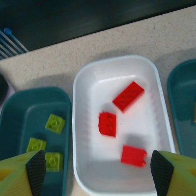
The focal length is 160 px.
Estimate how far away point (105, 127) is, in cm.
30.9
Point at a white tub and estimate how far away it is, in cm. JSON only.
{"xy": [143, 127], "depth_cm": 32.1}
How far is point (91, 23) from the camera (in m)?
0.418
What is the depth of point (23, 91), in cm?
35.3
